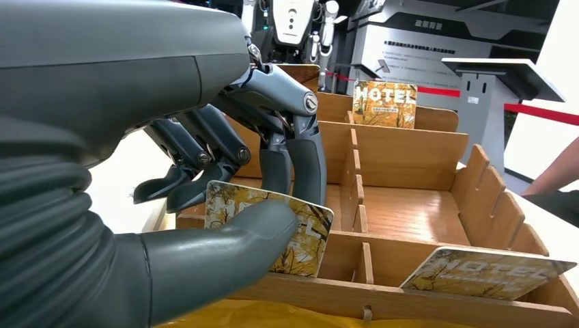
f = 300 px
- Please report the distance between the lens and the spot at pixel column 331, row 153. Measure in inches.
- 7.4 inches
